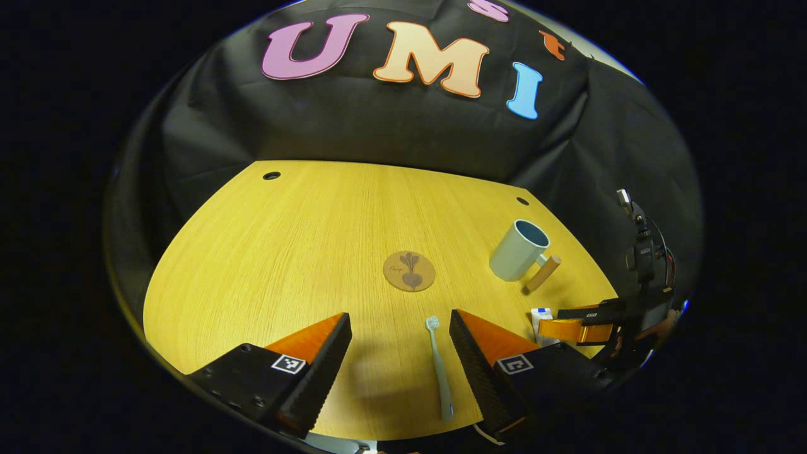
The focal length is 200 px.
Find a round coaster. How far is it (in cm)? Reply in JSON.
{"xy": [407, 267], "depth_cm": 30.9}
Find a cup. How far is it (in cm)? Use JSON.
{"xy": [522, 246], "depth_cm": 27.7}
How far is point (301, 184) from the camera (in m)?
0.46
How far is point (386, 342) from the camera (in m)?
0.20
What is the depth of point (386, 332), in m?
0.21
